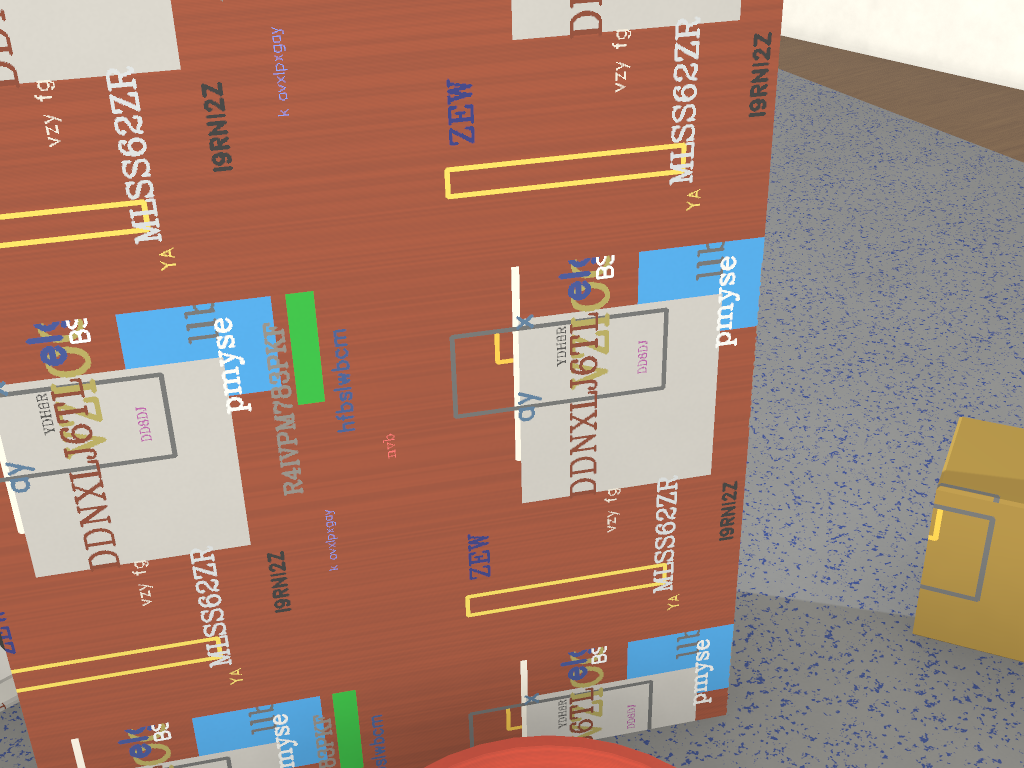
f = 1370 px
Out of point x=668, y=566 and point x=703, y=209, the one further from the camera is point x=668, y=566.
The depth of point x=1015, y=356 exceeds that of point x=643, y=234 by 0.222 metres.
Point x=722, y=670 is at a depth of 0.326 metres.
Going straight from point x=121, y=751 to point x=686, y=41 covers 0.190 metres.
